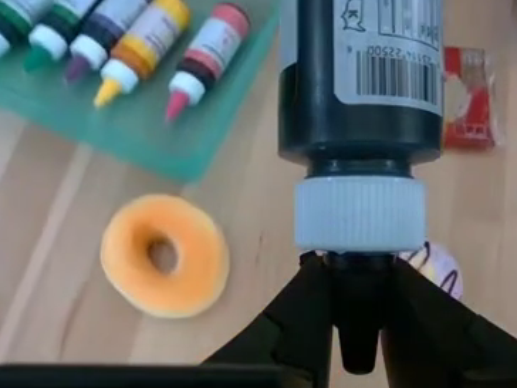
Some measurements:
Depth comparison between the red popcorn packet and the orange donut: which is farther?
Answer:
red popcorn packet
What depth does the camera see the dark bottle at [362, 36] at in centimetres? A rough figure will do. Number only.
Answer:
9
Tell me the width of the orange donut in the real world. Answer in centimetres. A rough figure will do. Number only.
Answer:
10
